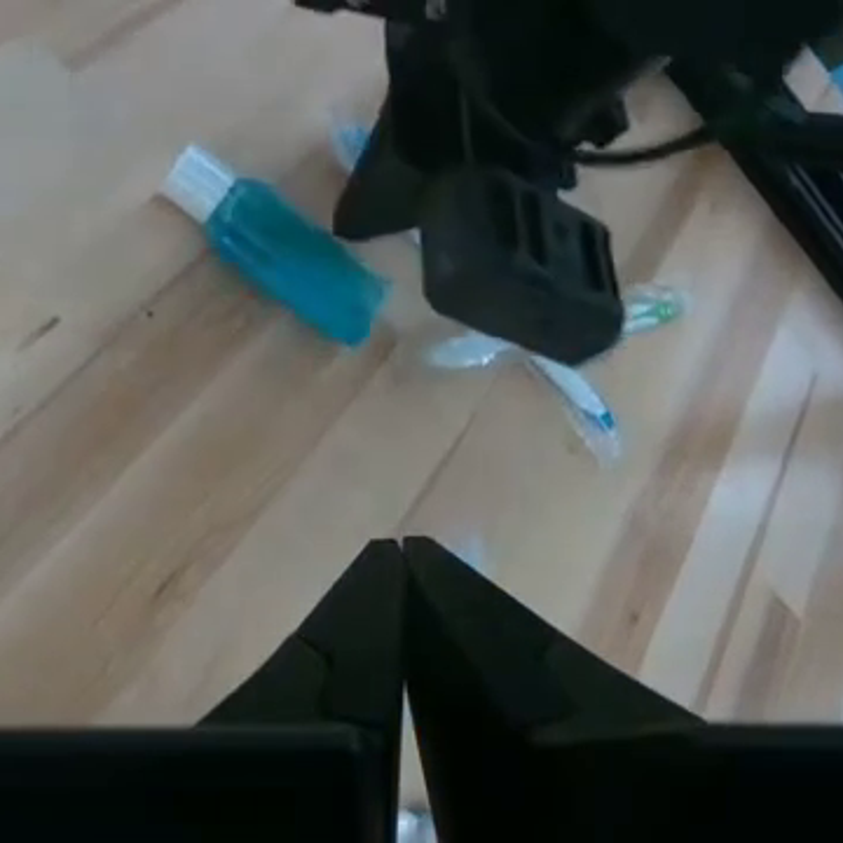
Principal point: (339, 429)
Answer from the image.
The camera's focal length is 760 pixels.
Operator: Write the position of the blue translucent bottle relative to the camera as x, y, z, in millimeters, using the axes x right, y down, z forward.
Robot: (-23, -66, 273)
